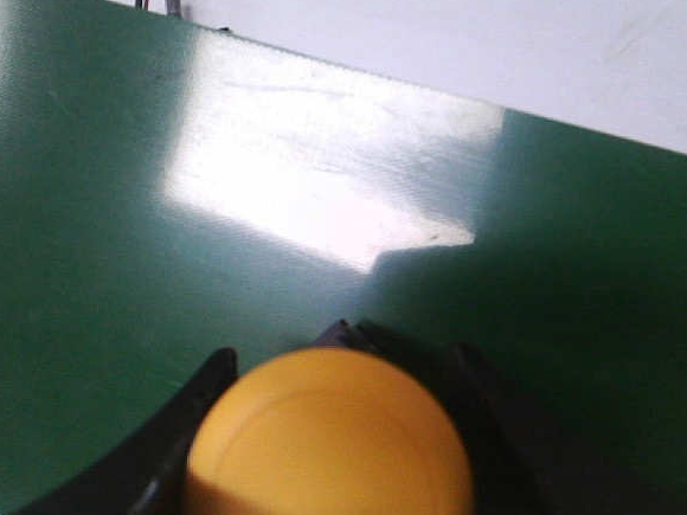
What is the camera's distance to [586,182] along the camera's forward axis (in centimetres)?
14.6

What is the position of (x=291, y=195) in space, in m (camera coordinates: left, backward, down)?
(0.014, -0.159, -0.017)

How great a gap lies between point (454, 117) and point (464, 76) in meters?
0.079

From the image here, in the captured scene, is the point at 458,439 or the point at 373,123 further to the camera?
the point at 373,123

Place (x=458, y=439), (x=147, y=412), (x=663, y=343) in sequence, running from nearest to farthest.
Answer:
(x=458, y=439), (x=663, y=343), (x=147, y=412)

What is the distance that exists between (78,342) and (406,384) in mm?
122

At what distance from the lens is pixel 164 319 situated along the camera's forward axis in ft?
0.537

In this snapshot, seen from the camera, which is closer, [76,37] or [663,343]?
[663,343]

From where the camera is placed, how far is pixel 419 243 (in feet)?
0.501

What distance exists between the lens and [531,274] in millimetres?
148

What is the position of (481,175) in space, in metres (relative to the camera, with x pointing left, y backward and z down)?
(-0.036, -0.151, -0.021)

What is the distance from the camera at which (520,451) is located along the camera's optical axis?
7.5 centimetres

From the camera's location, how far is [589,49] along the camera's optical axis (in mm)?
215

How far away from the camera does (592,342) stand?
14.5 cm

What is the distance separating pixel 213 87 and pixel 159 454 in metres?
0.116

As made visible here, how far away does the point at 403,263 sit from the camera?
153 mm

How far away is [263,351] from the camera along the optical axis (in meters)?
0.159

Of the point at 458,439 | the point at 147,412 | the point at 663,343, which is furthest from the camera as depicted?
the point at 147,412

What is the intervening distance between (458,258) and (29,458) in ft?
0.434

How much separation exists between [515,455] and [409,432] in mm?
14

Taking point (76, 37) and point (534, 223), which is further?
point (76, 37)

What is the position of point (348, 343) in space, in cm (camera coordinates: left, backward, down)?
(-0.1, -12.8, 1.9)

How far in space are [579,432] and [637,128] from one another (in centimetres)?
12.1
